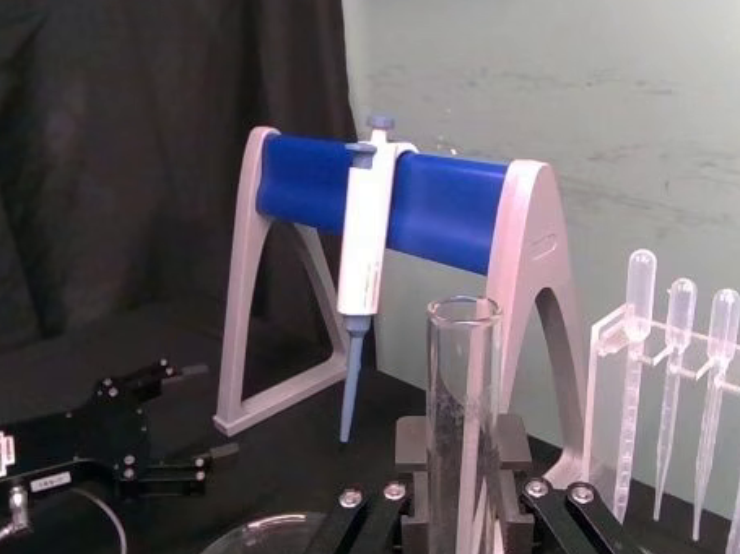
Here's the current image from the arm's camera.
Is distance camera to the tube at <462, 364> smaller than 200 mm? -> Yes.
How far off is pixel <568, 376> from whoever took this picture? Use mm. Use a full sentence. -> The distance between the camera and pixel <568, 376> comes out to 470 mm.
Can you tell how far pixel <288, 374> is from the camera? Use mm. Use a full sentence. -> The estimated depth of pixel <288, 374> from the camera is 715 mm.
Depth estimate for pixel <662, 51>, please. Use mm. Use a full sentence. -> Seen from the camera, pixel <662, 51> lies at a depth of 652 mm.
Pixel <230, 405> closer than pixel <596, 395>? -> No.
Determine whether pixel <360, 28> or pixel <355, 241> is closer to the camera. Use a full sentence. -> Of pixel <355, 241> and pixel <360, 28>, the one nearer the lens is pixel <355, 241>.
